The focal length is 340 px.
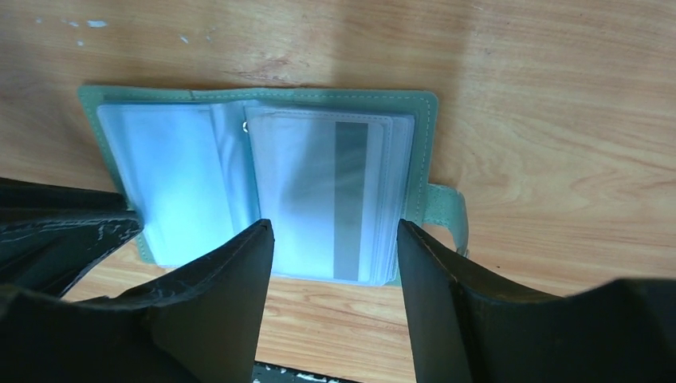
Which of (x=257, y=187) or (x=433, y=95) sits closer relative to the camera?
(x=433, y=95)

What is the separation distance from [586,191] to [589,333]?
134 mm

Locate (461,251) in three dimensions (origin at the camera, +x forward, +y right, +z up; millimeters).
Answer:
(162, 60, -29)

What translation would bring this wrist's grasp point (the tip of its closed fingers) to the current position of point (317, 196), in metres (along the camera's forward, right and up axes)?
(0.006, -0.002, 0.015)

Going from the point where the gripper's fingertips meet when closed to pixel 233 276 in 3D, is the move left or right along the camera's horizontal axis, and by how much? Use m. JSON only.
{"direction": "left", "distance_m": 0.022}

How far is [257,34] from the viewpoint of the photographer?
135 millimetres

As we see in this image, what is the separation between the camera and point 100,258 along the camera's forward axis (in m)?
0.162

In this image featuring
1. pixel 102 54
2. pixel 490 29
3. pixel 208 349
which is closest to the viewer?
pixel 208 349

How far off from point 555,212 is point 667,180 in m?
0.042

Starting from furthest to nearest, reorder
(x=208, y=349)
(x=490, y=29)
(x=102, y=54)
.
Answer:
(x=102, y=54) → (x=490, y=29) → (x=208, y=349)

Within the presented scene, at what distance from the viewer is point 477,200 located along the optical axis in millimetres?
157

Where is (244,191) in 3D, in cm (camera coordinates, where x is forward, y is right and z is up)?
(16.0, -4.2, -0.1)

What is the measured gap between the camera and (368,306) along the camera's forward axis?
7.90 inches

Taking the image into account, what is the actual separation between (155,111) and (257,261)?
82 millimetres

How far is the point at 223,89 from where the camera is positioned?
5.76 inches

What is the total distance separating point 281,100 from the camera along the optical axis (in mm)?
143

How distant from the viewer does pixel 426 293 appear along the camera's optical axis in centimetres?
9.8

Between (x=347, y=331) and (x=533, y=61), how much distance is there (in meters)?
0.175

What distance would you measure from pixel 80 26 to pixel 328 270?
0.155m

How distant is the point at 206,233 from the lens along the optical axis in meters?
0.176

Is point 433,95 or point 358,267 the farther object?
point 358,267

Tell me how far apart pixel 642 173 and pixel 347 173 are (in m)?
0.123

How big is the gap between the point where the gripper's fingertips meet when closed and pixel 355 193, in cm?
2.3

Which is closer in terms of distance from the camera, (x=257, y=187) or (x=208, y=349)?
(x=208, y=349)

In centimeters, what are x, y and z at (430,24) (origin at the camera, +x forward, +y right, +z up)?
(12.4, 3.5, 6.1)

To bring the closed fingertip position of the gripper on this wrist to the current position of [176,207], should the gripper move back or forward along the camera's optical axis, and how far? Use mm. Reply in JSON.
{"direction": "forward", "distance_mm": 21}

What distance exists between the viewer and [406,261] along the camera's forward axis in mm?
127
